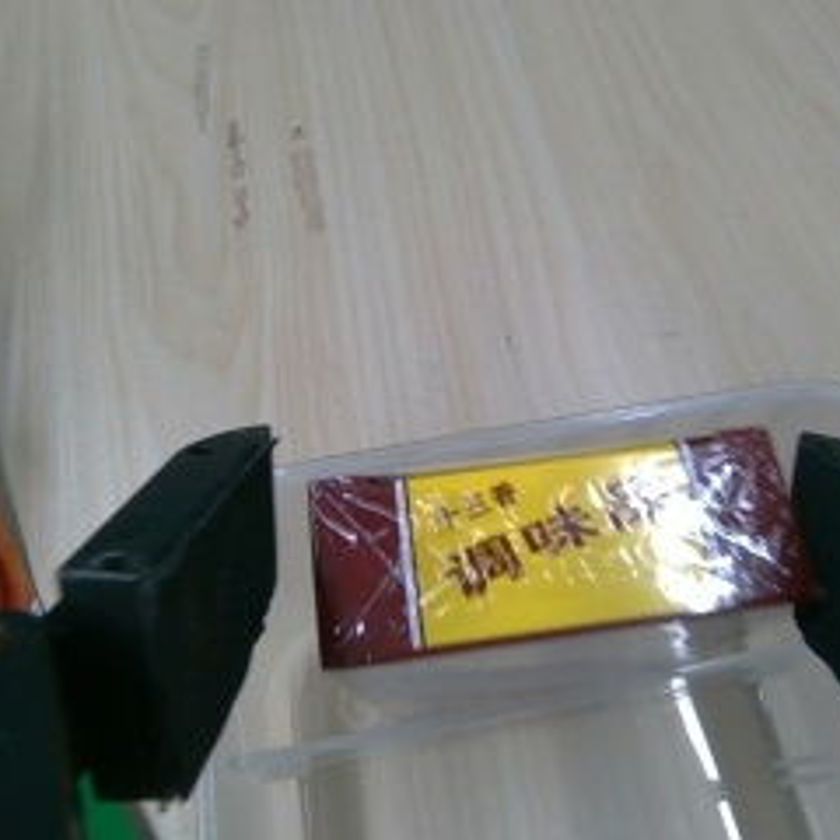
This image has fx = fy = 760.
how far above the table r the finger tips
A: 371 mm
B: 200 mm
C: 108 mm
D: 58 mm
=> C
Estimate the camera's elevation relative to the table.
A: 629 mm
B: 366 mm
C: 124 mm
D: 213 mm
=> D
